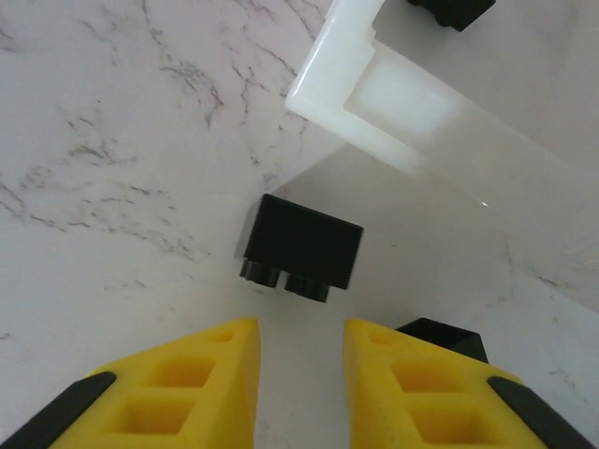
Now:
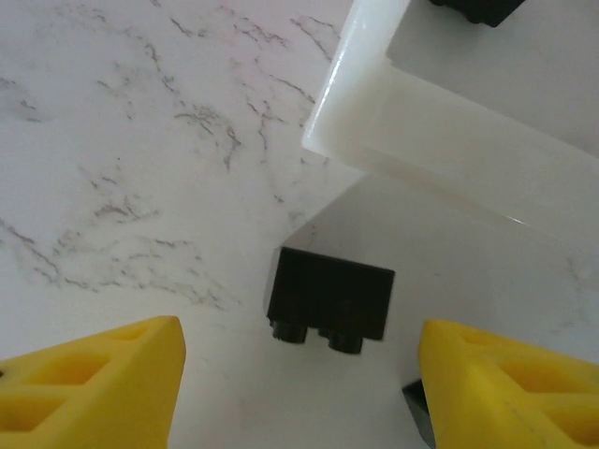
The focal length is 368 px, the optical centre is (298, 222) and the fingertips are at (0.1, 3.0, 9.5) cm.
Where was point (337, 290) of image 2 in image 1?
[308, 241]
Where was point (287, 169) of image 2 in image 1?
[265, 134]
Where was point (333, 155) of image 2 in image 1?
[314, 117]
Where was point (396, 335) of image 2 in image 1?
[355, 291]
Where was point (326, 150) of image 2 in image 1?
[308, 110]
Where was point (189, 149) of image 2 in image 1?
[172, 102]
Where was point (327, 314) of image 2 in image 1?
[299, 260]
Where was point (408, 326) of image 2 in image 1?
[367, 285]
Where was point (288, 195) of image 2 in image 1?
[264, 158]
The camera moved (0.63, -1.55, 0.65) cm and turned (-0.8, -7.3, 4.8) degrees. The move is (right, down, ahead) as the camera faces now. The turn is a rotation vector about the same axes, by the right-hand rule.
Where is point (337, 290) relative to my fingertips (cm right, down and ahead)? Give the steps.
Same point in image 1: (308, 241)
Lens distortion: small
With the camera's turn undone = (308, 241) rotated by (0.8, 7.3, -4.8) degrees = (357, 233)
Shift in y = 233 − 290 = -57 px
Pixels from centre = 233 − 222 = 11 px
Depth = (focal length × move down − pixels from centre × move ahead) / shift = (368 × (-1.55) − 11 × 0.65) / (-57) = (-570.4 − 7.15) / (-57) = -577.55 / (-57) = 10.1 cm
Right of the camera = (x − centre x) × depth / focal length = (337 − 298) × 10.1 / 368 = 1.1 cm
Down from the camera = (y − centre y) × depth / focal length = (290 − 222) × 10.1 / 368 = 1.9 cm
From the fingertips = (right, down, depth) − fingertips = (1.1, 1.9, 10.1) − (0.1, 3.0, 9.5) = (1.0, -1.1, 0.6) cm
Between the fingers? maybe
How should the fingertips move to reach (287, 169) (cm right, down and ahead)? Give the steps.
Same point in image 1: (265, 134)
Lens distortion: small
With the camera's turn undone = (265, 134) rotated by (0.8, 7.3, -4.8) degrees = (304, 130)
Shift in y = 130 − 169 = -39 px
Pixels from centre = 130 − 222 = -92 px
Depth = (focal length × move down − pixels from centre × move ahead) / shift = (368 × (-1.55) − (-92) × 0.65) / (-39) = (-570.4 − (-59.8)) / (-39) = -510.6 / (-39) = 13.1 cm
Right of the camera = (x − centre x) × depth / focal length = (287 − 298) × 13.1 / 368 = -0.4 cm
Down from the camera = (y − centre y) × depth / focal length = (169 − 222) × 13.1 / 368 = -1.9 cm
From the fingertips = (right, down, depth) − fingertips = (-0.4, -1.9, 13.1) − (0.1, 3.0, 9.5) = (-0.5, -4.9, 3.6) cm
Between the fingers? no
